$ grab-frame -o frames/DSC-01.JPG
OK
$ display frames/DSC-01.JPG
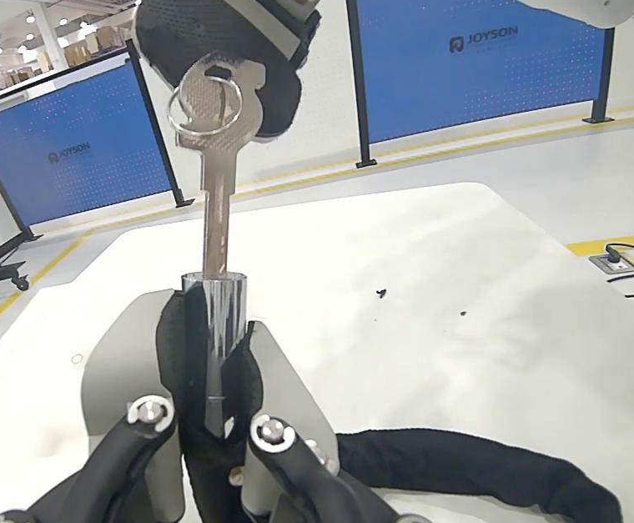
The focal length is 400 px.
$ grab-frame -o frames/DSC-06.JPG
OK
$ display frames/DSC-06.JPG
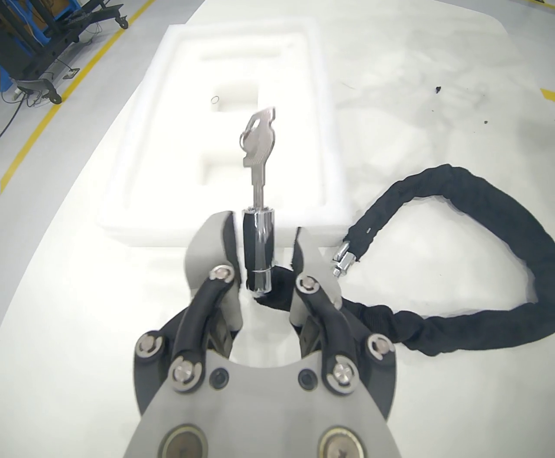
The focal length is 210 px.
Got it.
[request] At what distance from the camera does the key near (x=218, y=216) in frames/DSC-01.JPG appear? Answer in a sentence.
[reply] In camera coordinates, the key near (x=218, y=216) in frames/DSC-01.JPG has a depth of 4.5 inches.
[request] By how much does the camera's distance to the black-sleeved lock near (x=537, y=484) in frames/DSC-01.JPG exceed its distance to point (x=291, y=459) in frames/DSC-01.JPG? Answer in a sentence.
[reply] The front-to-back separation from point (x=291, y=459) in frames/DSC-01.JPG back to the black-sleeved lock near (x=537, y=484) in frames/DSC-01.JPG is 4.8 inches.
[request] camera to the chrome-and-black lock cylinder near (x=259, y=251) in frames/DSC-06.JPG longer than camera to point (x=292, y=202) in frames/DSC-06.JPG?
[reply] no
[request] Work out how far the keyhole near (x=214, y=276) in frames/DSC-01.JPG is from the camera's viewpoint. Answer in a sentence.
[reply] From the lens, the keyhole near (x=214, y=276) in frames/DSC-01.JPG is about 4.6 inches away.
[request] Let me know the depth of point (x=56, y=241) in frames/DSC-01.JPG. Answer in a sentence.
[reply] In camera coordinates, point (x=56, y=241) in frames/DSC-01.JPG has a depth of 119.6 inches.
